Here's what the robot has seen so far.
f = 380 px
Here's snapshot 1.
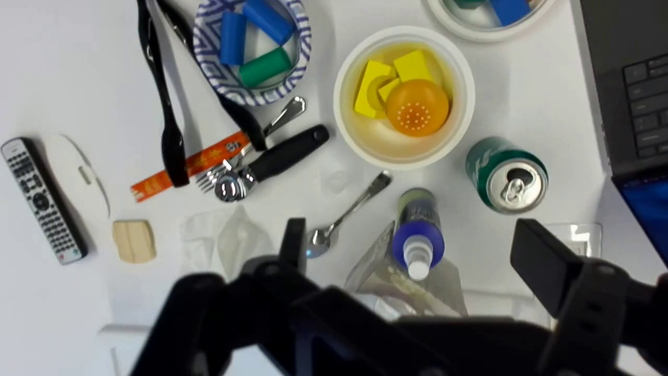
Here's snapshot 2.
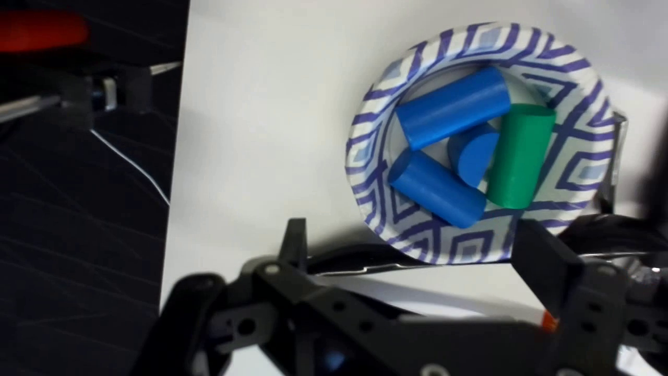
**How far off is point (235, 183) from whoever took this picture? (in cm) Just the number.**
27.9

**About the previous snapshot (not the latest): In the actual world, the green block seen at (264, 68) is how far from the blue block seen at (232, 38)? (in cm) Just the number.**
5.2

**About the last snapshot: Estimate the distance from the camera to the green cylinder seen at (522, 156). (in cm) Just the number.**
23.3

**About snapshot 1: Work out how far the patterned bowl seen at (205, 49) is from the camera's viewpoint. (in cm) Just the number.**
47.0

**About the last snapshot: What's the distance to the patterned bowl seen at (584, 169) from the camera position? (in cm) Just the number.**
22.9

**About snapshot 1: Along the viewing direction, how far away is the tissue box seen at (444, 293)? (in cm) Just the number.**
42.2

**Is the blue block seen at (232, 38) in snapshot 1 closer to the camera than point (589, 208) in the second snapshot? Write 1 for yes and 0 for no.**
0

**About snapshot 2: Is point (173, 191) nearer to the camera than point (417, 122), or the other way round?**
point (417, 122)

